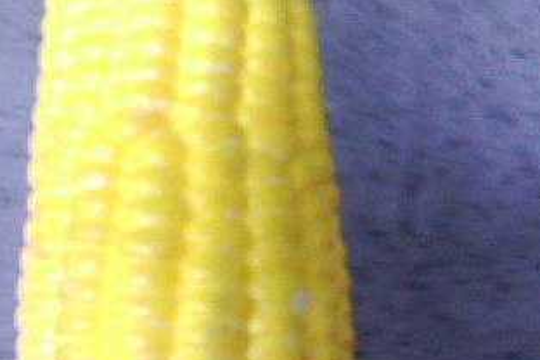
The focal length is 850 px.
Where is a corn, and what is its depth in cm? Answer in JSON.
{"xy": [184, 315], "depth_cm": 9.7}
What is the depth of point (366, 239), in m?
0.196
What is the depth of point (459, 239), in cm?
19.2
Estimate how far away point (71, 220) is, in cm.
10.5
